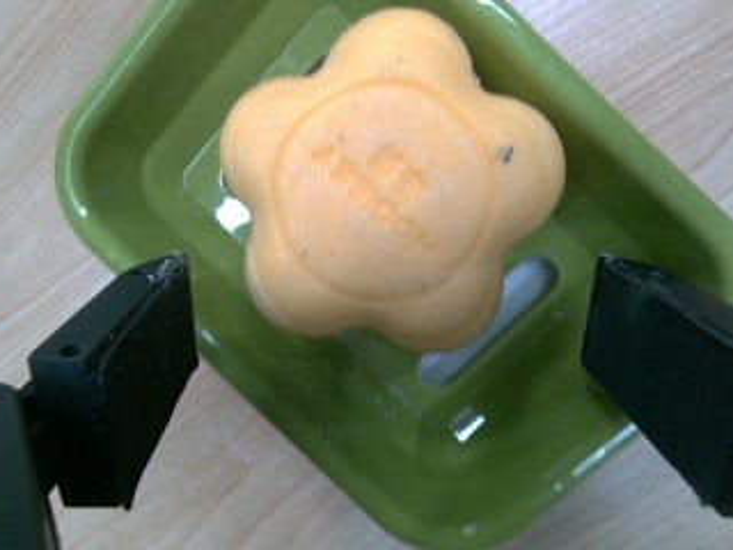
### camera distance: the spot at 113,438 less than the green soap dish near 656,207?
yes

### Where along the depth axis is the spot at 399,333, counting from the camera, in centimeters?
Estimated at 9.1 cm.

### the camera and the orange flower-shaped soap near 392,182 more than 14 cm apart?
no

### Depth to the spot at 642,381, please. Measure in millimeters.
82 mm from the camera.

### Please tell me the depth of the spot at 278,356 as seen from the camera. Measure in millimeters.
I'd estimate 113 mm.

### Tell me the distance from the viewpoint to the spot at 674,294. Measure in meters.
0.078 m, roughly.

